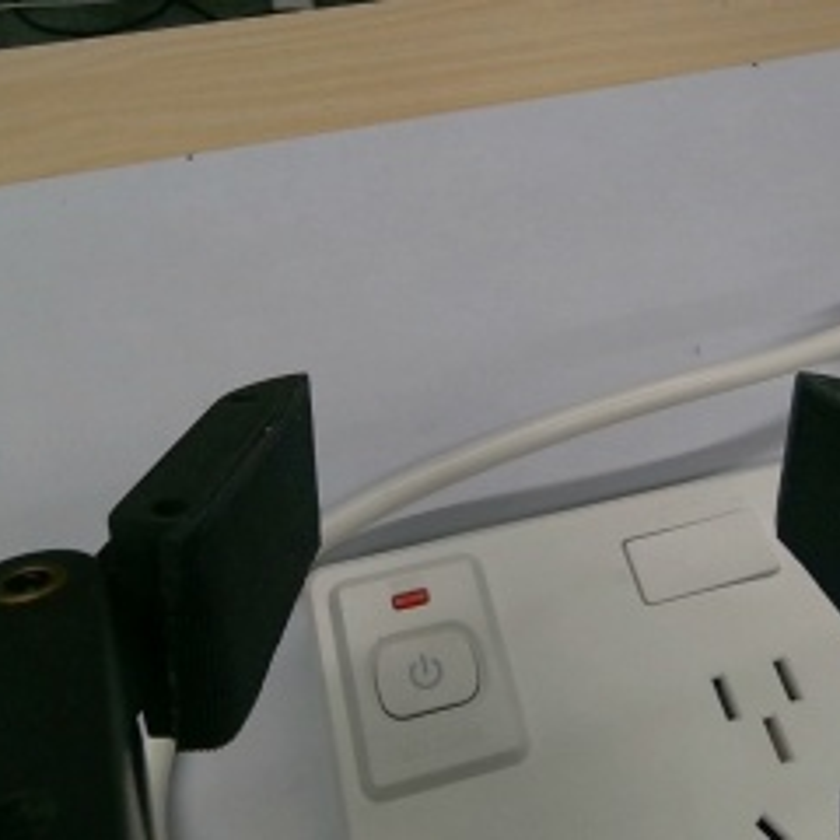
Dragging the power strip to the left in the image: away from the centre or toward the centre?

toward the centre

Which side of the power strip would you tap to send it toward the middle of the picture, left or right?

right

